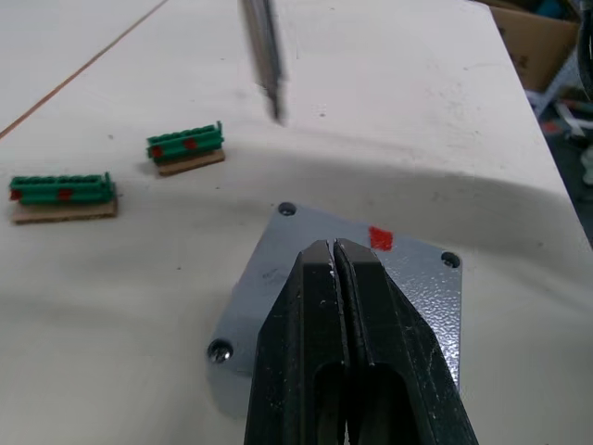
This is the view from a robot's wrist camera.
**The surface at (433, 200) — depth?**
24.3 centimeters

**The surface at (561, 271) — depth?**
22.0 centimeters

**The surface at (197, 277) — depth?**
18.2 centimeters

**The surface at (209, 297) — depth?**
17.6 centimeters

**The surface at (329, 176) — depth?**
24.3 centimeters

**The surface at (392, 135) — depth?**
28.4 centimeters

